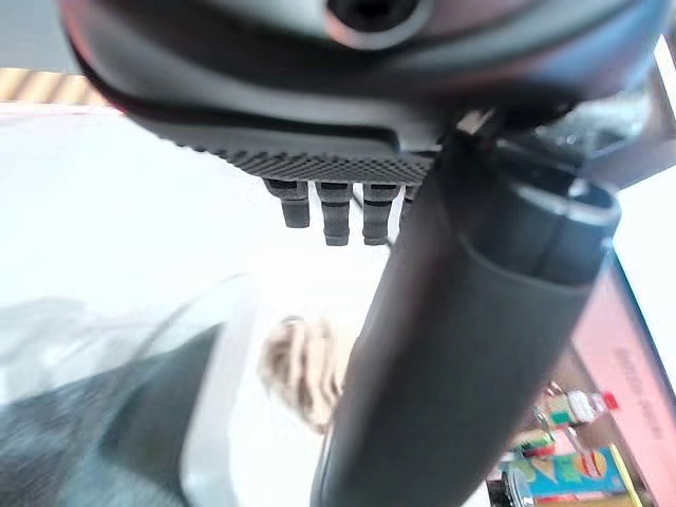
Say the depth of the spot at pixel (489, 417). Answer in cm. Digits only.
5.8
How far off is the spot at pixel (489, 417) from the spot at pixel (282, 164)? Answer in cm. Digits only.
6.6
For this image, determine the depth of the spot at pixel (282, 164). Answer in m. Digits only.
0.072
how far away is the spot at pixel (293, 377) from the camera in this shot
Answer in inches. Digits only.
10.0
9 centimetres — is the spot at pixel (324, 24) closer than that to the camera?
yes
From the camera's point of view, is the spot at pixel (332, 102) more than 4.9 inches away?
no
